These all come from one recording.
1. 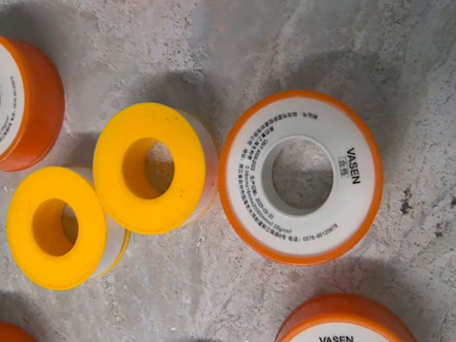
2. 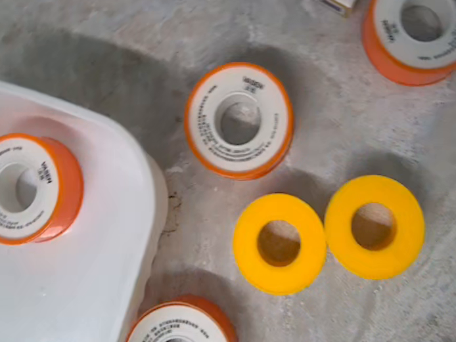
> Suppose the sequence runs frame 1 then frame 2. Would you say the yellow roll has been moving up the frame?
No.
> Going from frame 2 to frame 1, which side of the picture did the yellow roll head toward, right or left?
Left.
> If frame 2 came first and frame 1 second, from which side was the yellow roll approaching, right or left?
Right.
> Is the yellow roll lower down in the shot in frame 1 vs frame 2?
No.
